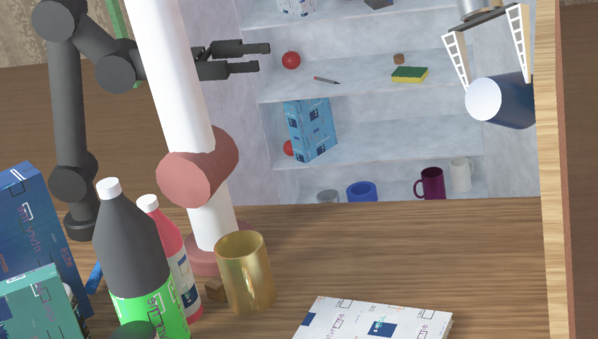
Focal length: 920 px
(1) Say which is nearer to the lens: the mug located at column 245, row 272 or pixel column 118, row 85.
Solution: Should be the mug located at column 245, row 272.
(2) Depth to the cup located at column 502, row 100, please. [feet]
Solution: The camera is 4 feet from the cup located at column 502, row 100.
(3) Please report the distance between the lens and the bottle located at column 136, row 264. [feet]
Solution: The depth is 4 feet.
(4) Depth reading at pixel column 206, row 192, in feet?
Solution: I'd estimate 5 feet.
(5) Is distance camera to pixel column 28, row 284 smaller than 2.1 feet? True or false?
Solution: false
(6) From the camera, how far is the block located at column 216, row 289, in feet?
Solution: The depth is 5 feet.
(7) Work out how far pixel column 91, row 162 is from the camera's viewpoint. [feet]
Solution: About 5 feet from the camera.
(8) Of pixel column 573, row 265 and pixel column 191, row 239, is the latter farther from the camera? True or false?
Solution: false
